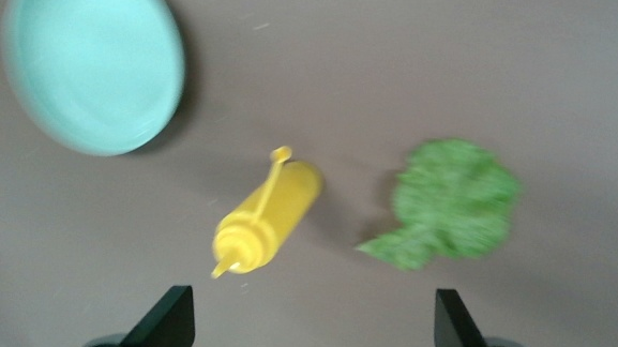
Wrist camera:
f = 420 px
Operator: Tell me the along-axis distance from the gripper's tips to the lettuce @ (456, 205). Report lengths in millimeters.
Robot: 235 millimetres or so.
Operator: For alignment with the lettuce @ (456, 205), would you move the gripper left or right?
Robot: Right.
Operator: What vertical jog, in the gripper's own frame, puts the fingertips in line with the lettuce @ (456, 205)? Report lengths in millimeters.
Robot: The gripper should go 23 millimetres down.
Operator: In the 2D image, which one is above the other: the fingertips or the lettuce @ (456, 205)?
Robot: The lettuce @ (456, 205) appears above the fingertips in the 2D image.
